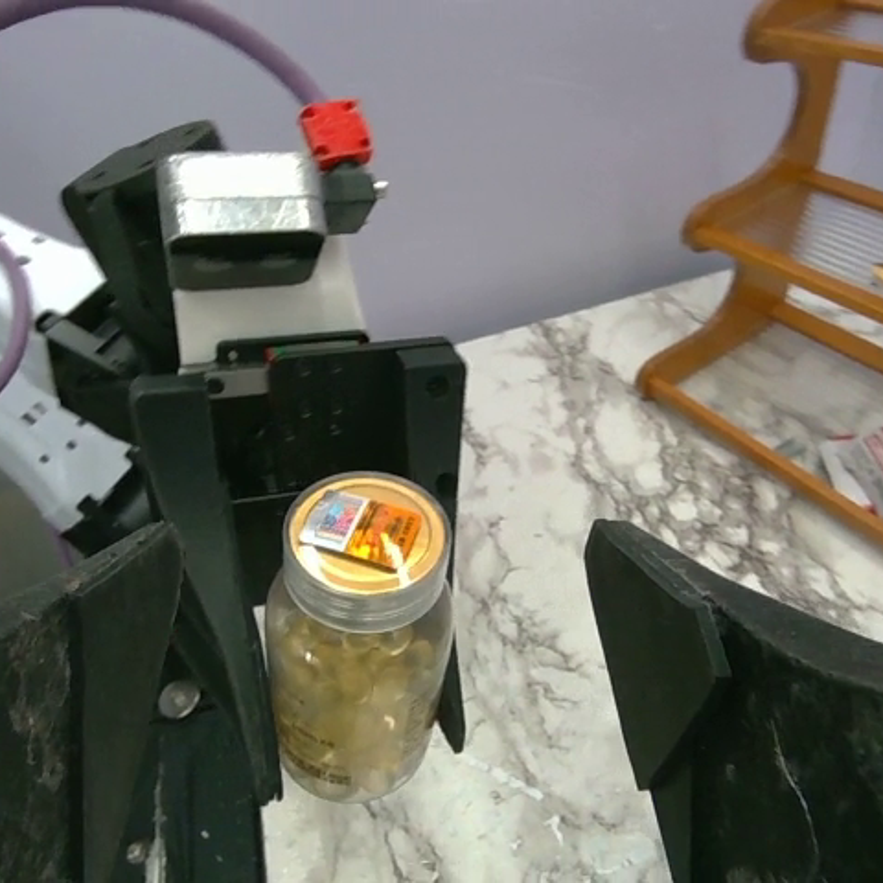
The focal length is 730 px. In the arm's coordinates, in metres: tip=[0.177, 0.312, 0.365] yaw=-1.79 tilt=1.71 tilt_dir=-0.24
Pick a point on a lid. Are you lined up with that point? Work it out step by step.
Lid: at (366, 534)
Spot straight below the gripper: (398, 588)
Gap right in the picture: about -0.007 m
Gap up in the picture: about 0.013 m
Picture right, in the arm's axes = (cos(yaw), sin(yaw)) = (cos(-1.79), sin(-1.79)) = (-0.217, -0.976)
Picture up, in the arm's axes = (-sin(yaw), cos(yaw)) = (0.976, -0.217)
Move = gap right * picture right + gap up * picture up = -0.007 * (-0.217, -0.976) + 0.013 * (0.976, -0.217) = (0.014, 0.004) m
New position = tip + move = (0.177, 0.312) + (0.014, 0.004) = (0.191, 0.316) m
Distance to move = sqrt(0.014^2 + 0.004^2) = 0.015 m
Lined up (within 0.02 m)? 0.015 < 0.02, so yes
